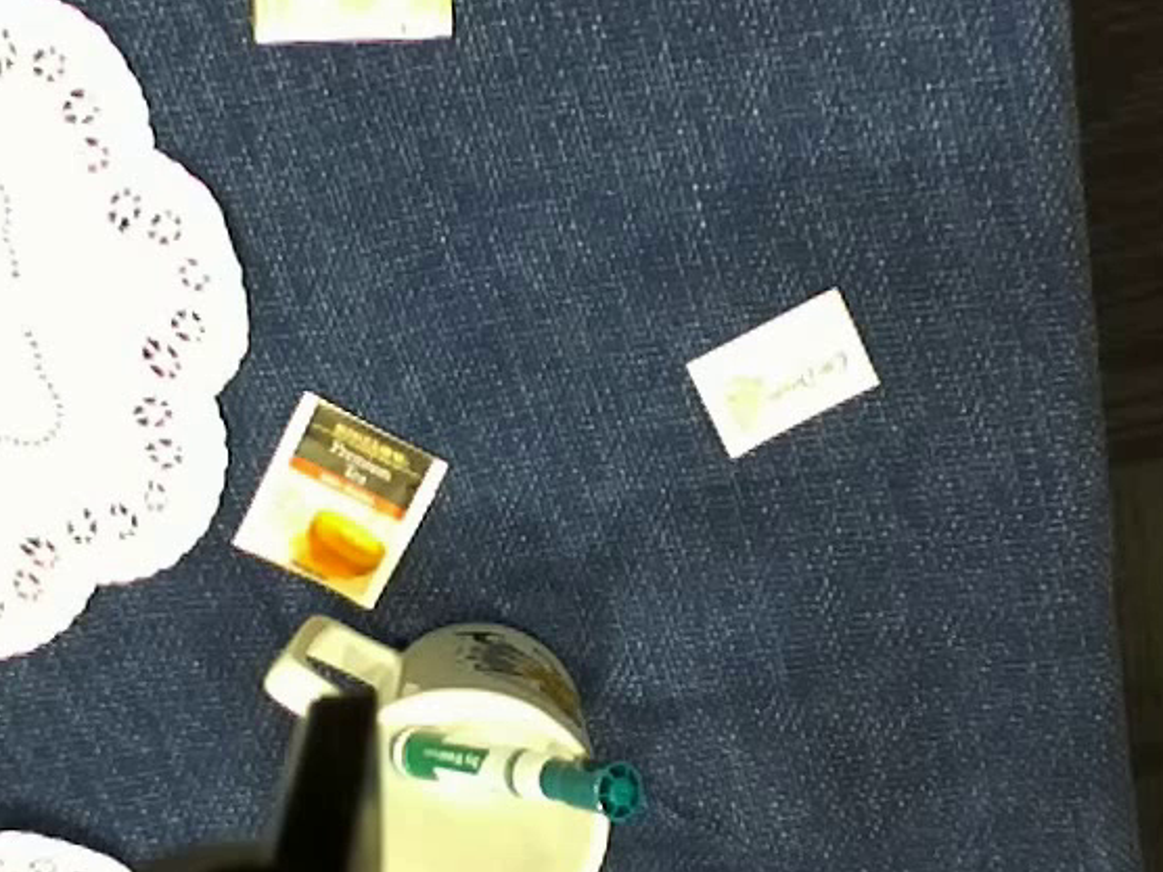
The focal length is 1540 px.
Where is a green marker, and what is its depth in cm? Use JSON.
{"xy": [523, 774], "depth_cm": 50.7}
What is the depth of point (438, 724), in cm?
51.4
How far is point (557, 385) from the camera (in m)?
0.552
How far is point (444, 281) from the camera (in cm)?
54.1
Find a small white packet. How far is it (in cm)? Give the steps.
Location: (783, 375)
Endpoints: (707, 412), (858, 335)
Span in pixels = √((858 − 707)² + (412 − 335)²) = 169 px
True span ≈ 5.9 cm
Depth = focal length × true span / span in pixels = 1540 × 5.9 / 169 = 53.8 cm
